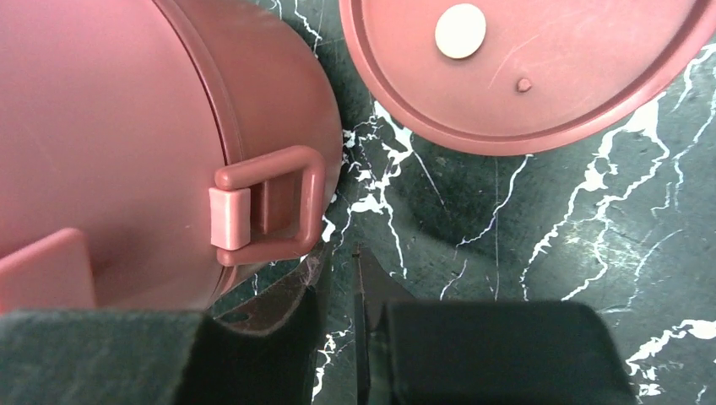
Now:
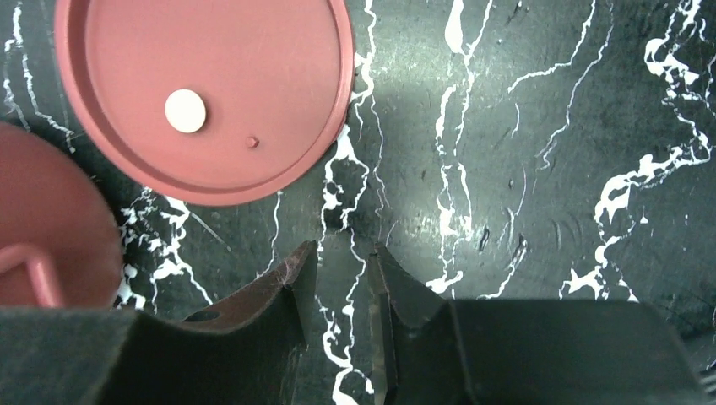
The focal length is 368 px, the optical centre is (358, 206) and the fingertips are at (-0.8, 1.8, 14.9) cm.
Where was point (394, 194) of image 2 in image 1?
[693, 195]
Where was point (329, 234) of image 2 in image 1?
[573, 220]
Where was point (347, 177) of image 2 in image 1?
[630, 157]
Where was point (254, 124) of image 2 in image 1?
[536, 65]
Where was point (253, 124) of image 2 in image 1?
[535, 64]
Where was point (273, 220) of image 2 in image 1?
[507, 185]
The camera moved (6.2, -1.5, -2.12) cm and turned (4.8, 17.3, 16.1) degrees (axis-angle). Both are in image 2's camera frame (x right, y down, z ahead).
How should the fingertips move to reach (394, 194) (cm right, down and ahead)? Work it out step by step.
In image 1: (693, 195)
Lens distortion: small
Corrected for the turn = (693, 195) rotated by (-4.8, -17.3, -16.1) degrees = (521, 163)
Parallax in x = 521 − 394 = 127 px
Pixels from centre = 521 − 358 = 163 px
Depth = (focal length × move right − pixels from centre × move ahead) ÷ parallax = (368 × 6.2 − 163 × (-2.12)) ÷ 127 = (2281.6 − (-345.56)) ÷ 127 = 2627.16 ÷ 127 = 20.7 cm
Right of the camera = (x − centre x) × depth ÷ focal length = (394 − 358) × 20.7 ÷ 368 = 2.0 cm
Down from the camera = (y − centre y) × depth ÷ focal length = (194 − 206) × 20.7 ÷ 368 = -0.7 cm
Offset = (right, down, depth) − fingertips = (2.0, -0.7, 20.7) − (-0.8, 1.8, 14.9) = (2.8, -2.5, 5.8) cm
If I closed now, would that point be between the fingertips? no
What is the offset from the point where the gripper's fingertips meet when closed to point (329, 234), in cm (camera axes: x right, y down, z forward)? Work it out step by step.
In image 1: (573, 220)
Lens distortion: small
Corrected for the turn = (573, 220) rotated by (-4.8, -17.3, -16.1) degrees = (444, 208)
Parallax in x = 444 − 329 = 115 px
Pixels from centre = 444 − 358 = 86 px
Depth = (focal length × move right − pixels from centre × move ahead) ÷ parallax = (368 × 6.2 − 86 × (-2.12)) ÷ 115 = (2281.6 − (-182.32)) ÷ 115 = 2463.92 ÷ 115 = 21.4 cm
Right of the camera = (x − centre x) × depth ÷ focal length = (329 − 358) × 21.4 ÷ 368 = -1.7 cm
Down from the camera = (y − centre y) × depth ÷ focal length = (234 − 206) × 21.4 ÷ 368 = 1.6 cm
Offset = (right, down, depth) − fingertips = (-1.7, 1.6, 21.4) − (-0.8, 1.8, 14.9) = (-0.9, -0.2, 6.5) cm
If I closed now, would that point be between the fingertips? no
